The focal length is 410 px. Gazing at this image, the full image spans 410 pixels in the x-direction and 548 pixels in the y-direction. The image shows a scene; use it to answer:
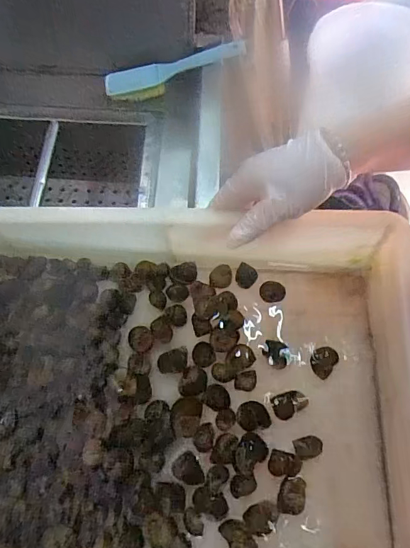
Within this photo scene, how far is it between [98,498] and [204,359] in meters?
0.144

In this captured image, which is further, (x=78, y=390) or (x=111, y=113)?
(x=111, y=113)

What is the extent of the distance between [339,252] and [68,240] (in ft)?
0.898

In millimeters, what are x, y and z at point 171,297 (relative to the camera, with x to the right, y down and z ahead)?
(-34, 24, 420)

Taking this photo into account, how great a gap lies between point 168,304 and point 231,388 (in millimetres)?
104

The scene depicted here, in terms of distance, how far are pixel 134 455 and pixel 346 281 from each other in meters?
0.265

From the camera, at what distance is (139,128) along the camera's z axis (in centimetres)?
66.7

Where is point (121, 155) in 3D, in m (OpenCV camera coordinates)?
(-0.149, -0.211, 0.724)

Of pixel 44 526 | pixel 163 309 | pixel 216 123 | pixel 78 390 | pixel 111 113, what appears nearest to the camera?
pixel 44 526

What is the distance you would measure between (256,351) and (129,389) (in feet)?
0.410

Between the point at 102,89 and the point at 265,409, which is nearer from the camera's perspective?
the point at 265,409

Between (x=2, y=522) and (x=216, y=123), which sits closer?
(x=2, y=522)

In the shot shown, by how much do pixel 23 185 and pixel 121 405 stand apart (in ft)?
1.860

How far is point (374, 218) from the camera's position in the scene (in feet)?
1.174

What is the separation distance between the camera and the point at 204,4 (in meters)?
0.610

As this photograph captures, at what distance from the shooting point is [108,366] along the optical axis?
0.383 m

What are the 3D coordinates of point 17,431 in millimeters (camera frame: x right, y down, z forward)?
(-161, 136, 351)

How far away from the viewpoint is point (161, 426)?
361 mm

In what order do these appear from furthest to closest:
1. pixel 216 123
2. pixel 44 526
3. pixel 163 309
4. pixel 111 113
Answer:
pixel 216 123 → pixel 111 113 → pixel 163 309 → pixel 44 526

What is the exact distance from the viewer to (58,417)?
35.8cm

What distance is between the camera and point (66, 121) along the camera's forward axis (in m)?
0.656

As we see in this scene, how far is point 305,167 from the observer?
1.057 ft

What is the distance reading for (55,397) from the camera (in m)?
0.367
